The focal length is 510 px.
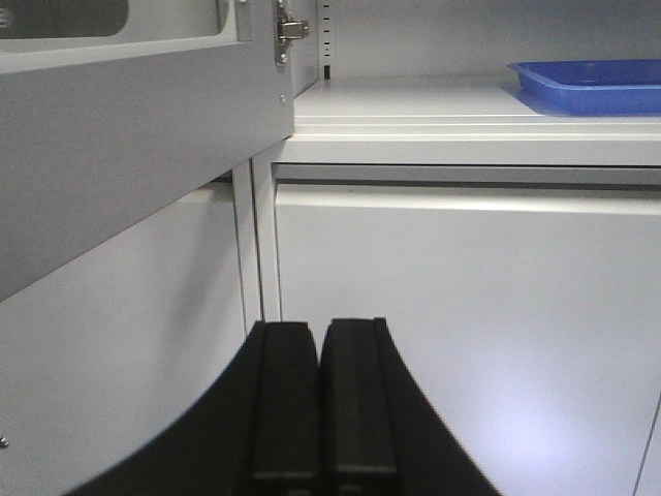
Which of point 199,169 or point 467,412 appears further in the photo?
point 467,412

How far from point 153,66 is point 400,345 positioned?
416mm

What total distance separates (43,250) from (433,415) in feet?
0.608

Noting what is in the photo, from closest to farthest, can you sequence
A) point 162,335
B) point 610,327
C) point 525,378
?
point 610,327
point 525,378
point 162,335

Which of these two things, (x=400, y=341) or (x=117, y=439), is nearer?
(x=400, y=341)

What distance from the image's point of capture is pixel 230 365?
9.5 centimetres

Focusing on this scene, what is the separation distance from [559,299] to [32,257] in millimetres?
480

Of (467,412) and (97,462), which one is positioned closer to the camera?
(467,412)

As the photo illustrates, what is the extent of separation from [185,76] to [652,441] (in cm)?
61.1

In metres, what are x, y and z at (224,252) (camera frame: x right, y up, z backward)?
(-0.108, -0.032, -0.580)

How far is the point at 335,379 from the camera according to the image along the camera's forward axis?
88 mm

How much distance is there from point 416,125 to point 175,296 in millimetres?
347

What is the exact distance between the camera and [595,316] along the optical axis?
0.521 m

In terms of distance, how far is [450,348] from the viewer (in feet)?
1.854

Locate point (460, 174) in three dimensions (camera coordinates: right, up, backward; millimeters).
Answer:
(137, 50, -497)

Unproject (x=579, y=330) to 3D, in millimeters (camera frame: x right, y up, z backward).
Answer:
(269, -108, -529)

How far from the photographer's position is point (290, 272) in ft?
1.878

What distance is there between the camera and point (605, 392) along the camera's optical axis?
1.810 feet

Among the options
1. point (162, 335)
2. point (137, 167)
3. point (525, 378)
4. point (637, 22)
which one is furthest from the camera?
point (637, 22)

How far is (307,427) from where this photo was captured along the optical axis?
0.078 m

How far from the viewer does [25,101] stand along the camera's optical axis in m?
0.202

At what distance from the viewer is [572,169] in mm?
476

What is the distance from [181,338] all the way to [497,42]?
0.678m
